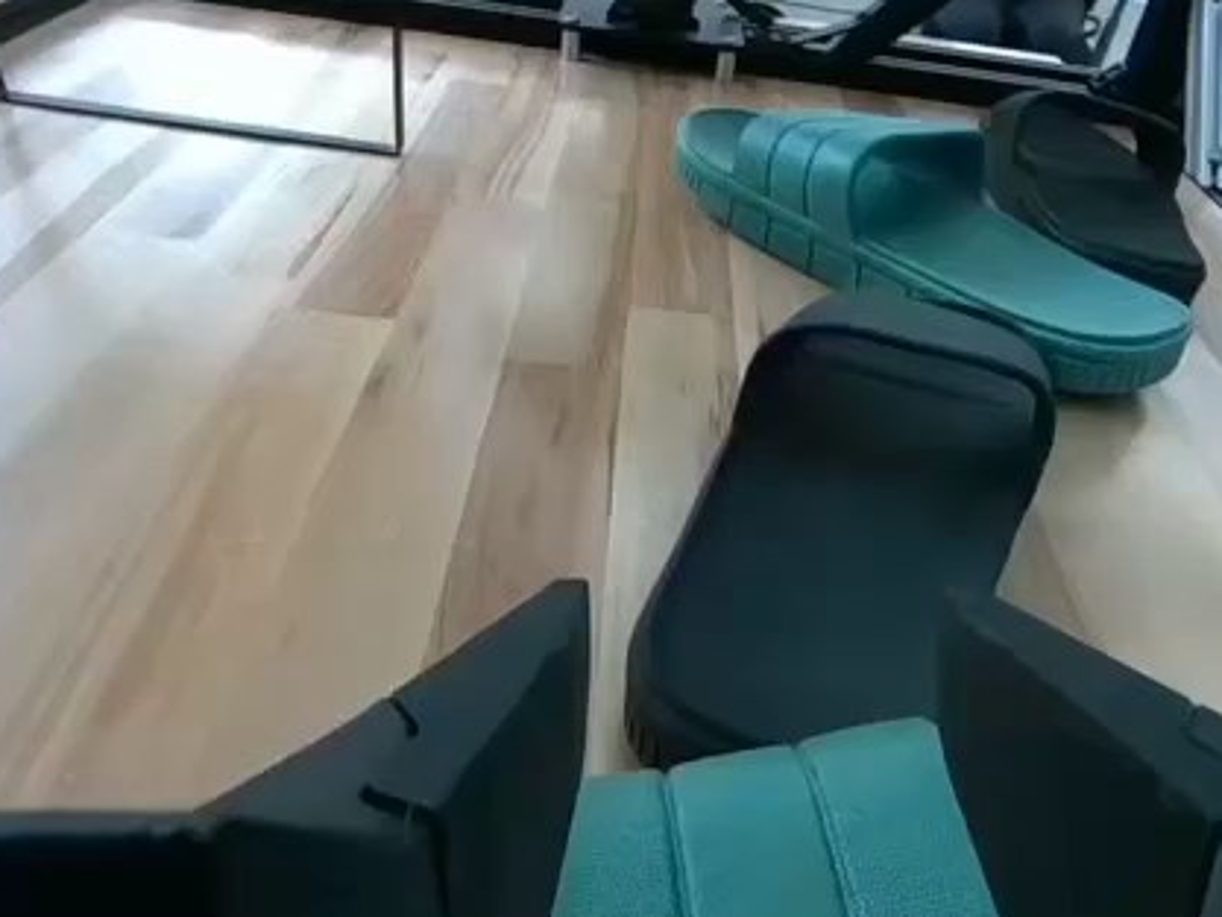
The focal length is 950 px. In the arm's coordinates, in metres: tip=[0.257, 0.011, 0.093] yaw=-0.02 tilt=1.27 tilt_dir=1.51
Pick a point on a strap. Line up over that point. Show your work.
Strap: at (772, 854)
Going straight down, the gripper lands at: (710, 898)
Gap right in the picture ≈ 0.010 m
Gap up in the picture ≈ 0.007 m
Picture right, in the arm's axes = (cos(yaw), sin(yaw)) = (cos(-0.02), sin(-0.02)) = (1.000, -0.020)
Picture up, in the arm's axes = (-sin(yaw), cos(yaw)) = (0.020, 1.000)
Move = gap right × picture right + gap up × picture up = 0.010 × (1.000, -0.020) + 0.007 × (0.020, 1.000) = (0.010, 0.007) m
Goal = tip + move = (0.257, 0.011) + (0.010, 0.007) = (0.267, 0.018) m
Distance to move = √(0.010² + 0.007²) = 0.012 m
Lined up to begin with (within 0.02 m)? 0.012 < 0.02, so yes
